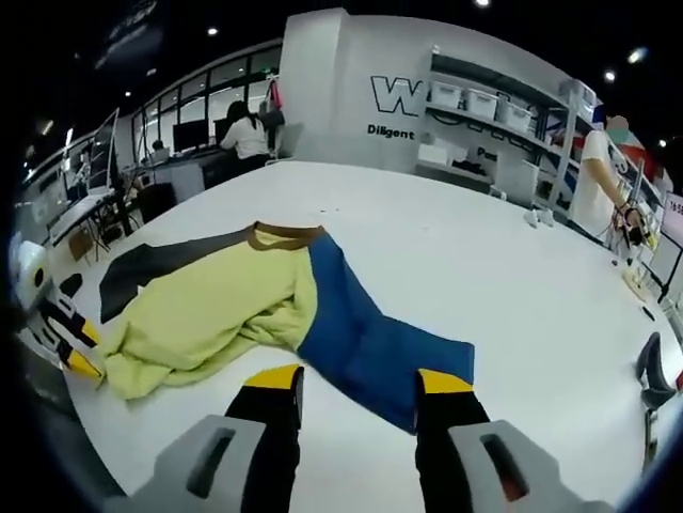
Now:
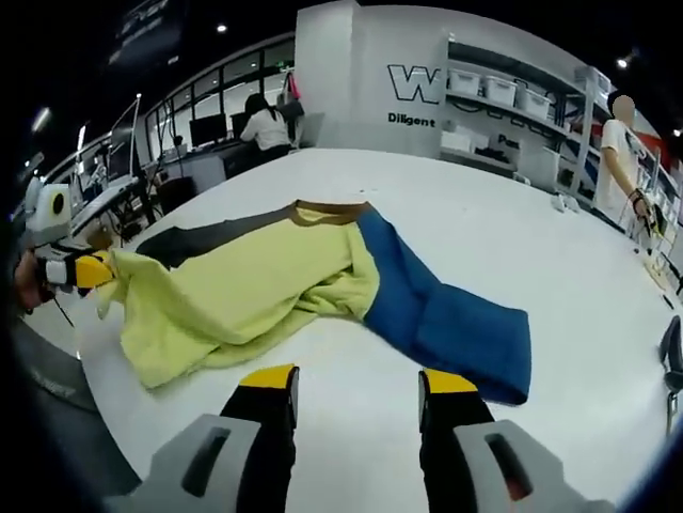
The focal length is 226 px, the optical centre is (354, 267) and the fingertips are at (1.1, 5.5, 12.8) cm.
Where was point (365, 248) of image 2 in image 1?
[311, 276]
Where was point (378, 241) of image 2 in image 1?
[325, 267]
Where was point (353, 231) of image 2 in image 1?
[303, 257]
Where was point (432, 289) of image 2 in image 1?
[371, 320]
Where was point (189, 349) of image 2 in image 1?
[150, 369]
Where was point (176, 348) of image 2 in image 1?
[139, 368]
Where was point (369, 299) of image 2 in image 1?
[303, 333]
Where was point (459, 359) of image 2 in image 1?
[389, 392]
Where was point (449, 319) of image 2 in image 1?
[386, 351]
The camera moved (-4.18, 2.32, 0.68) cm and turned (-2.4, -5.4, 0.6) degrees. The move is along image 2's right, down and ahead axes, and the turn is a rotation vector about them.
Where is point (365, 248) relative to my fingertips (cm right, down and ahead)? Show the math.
Same point in image 1: (311, 276)
Lens distortion: small
Corrected for the turn = (311, 276) rotated by (2.4, 5.4, -0.6) degrees = (333, 267)
Parallax in x = 333 − 365 = -32 px
Pixels from centre = 333 − 354 = -21 px
Depth = (focal length × move right − pixels from centre × move ahead) ÷ parallax = (226 × (-4.18) − (-21) × 0.68) ÷ (-32) = (-944.68 − (-14.28)) ÷ (-32) = -930.4 ÷ (-32) = 29.1 cm
Right of the camera = (x − centre x) × depth ÷ focal length = (365 − 354) × 29.1 ÷ 226 = 1.4 cm
Down from the camera = (y − centre y) × depth ÷ focal length = (248 − 267) × 29.1 ÷ 226 = -2.4 cm
Offset = (right, down, depth) − fingertips = (1.4, -2.4, 29.1) − (1.1, 5.5, 12.8) = (0.3, -7.9, 16.3) cm
Between the fingers? no
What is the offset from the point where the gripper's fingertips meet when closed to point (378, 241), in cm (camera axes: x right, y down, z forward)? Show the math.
Same point in image 1: (325, 267)
Lens distortion: small
Corrected for the turn = (325, 267) rotated by (2.4, 5.4, -0.6) degrees = (346, 258)
Parallax in x = 346 − 378 = -32 px
Pixels from centre = 346 − 354 = -8 px
Depth = (focal length × move right − pixels from centre × move ahead) ÷ parallax = (226 × (-4.18) − (-8) × 0.68) ÷ (-32) = (-944.68 − (-5.44)) ÷ (-32) = -939.24 ÷ (-32) = 29.4 cm
Right of the camera = (x − centre x) × depth ÷ focal length = (378 − 354) × 29.4 ÷ 226 = 3.1 cm
Down from the camera = (y − centre y) × depth ÷ focal length = (241 − 267) × 29.4 ÷ 226 = -3.4 cm
Offset = (right, down, depth) − fingertips = (3.1, -3.4, 29.4) − (1.1, 5.5, 12.8) = (2.0, -8.9, 16.6) cm
Between the fingers? no
